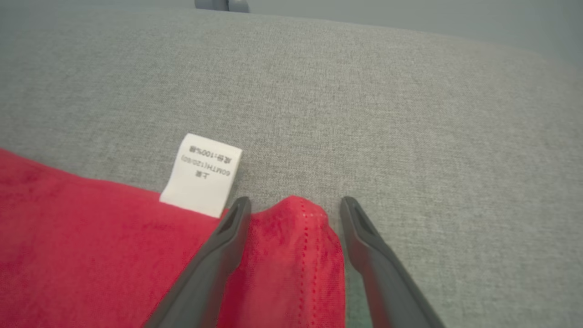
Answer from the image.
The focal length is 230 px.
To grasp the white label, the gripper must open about 1 inch.
